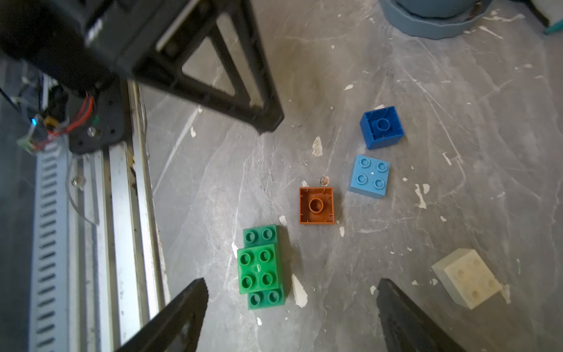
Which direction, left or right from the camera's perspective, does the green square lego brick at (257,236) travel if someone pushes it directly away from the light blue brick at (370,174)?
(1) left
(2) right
1
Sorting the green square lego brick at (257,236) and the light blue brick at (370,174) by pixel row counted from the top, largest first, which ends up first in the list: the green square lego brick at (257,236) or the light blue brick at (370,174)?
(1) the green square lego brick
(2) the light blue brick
1
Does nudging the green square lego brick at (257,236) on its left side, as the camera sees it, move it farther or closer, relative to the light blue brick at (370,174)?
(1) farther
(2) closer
2
